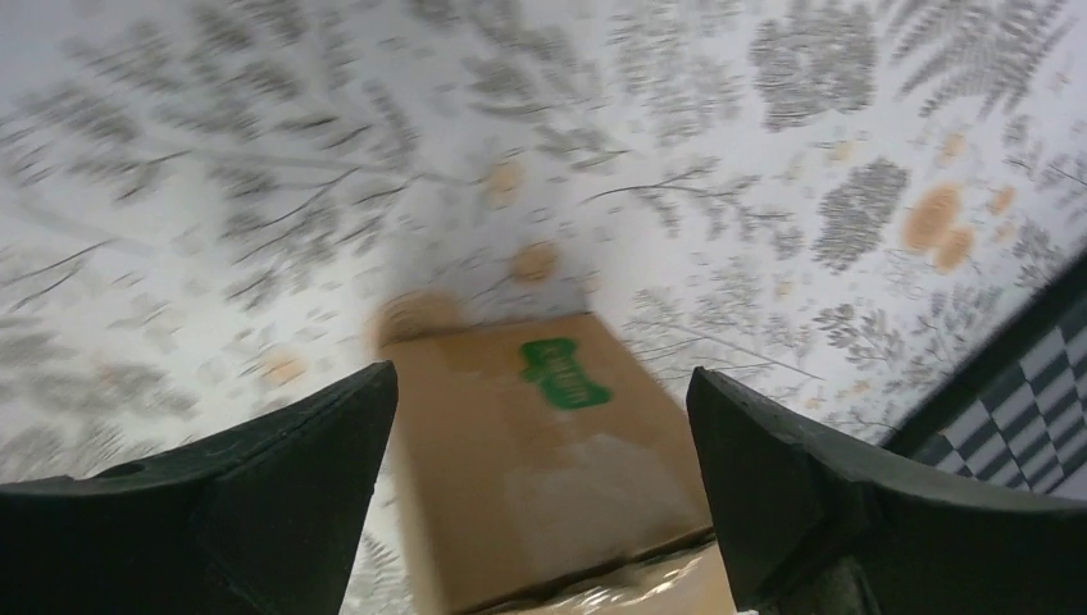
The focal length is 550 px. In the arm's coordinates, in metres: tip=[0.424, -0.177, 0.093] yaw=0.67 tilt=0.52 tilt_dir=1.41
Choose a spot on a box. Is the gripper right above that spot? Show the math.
Box: at (541, 445)
Where the gripper would land: (458, 264)
Offset right in the picture ≈ 0.003 m
Offset up in the picture ≈ -0.028 m
Picture right, in the arm's axes = (cos(yaw), sin(yaw)) = (cos(0.67), sin(0.67)) = (0.784, 0.621)
Picture up, in the arm's axes = (-sin(yaw), cos(yaw)) = (-0.621, 0.784)
Move = offset right × picture right + offset up × picture up = 0.003 × (0.784, 0.621) + (-0.028) × (-0.621, 0.784) = (0.020, -0.020) m
Goal = tip + move = (0.424, -0.177) + (0.020, -0.020) = (0.444, -0.197) m
Length of the move = √(0.020² + (-0.020)²) = 0.028 m
Lined up (within 0.02 m)? 0.028 ≥ 0.02, so no
